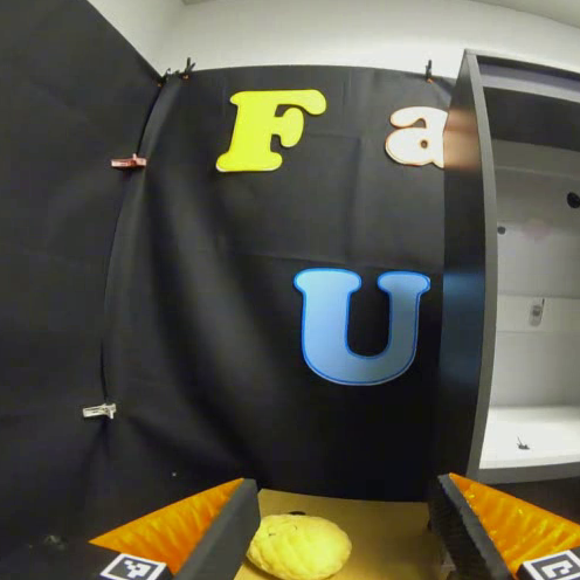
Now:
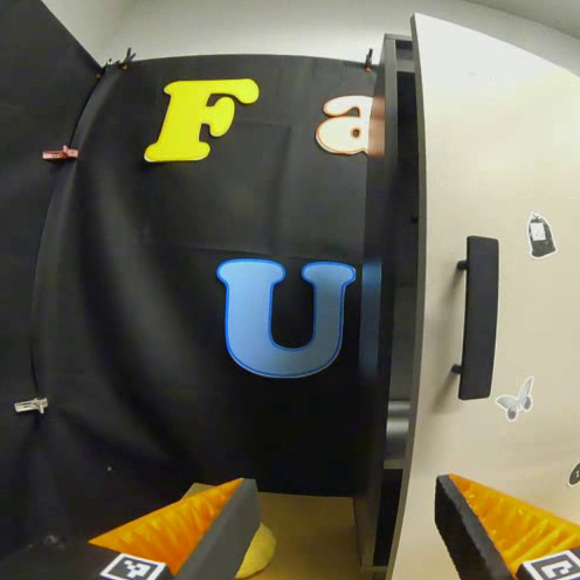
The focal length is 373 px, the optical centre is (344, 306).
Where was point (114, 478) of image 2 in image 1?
[178, 484]
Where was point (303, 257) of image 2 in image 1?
[379, 267]
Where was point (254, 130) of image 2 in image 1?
[323, 140]
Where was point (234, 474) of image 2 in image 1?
[304, 480]
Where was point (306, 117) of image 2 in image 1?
[374, 128]
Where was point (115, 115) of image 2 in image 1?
[181, 124]
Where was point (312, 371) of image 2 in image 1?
[387, 378]
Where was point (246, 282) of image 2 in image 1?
[323, 291]
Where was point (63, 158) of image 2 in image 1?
[132, 166]
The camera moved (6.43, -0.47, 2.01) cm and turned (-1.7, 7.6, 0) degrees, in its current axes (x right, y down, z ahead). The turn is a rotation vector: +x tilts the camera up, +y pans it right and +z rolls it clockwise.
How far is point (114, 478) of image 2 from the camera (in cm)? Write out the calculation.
Match in image 1: (178, 484)
Lens distortion: too large to triangulate
Depth ≈ 79.2 cm
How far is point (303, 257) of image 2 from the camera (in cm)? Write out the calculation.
Match in image 1: (379, 267)
Lens distortion: too large to triangulate
Depth ≈ 87.0 cm
